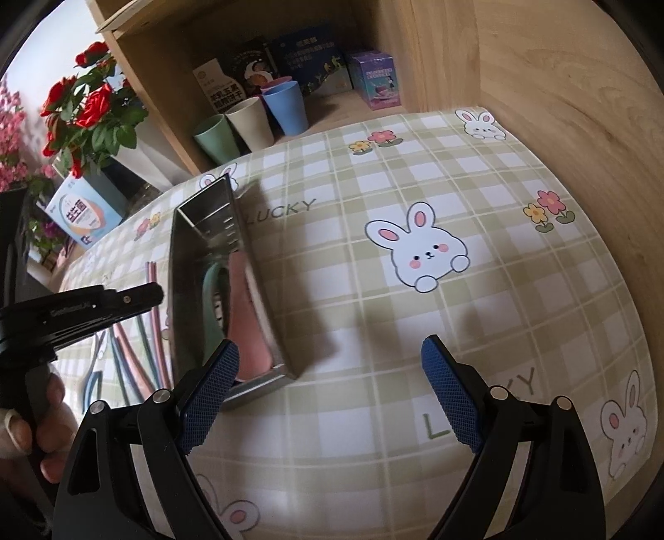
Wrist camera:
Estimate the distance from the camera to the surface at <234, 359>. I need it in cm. 10.5 cm
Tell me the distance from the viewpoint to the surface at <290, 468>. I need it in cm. 14.7 cm
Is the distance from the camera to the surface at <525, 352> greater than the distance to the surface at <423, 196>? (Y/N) N
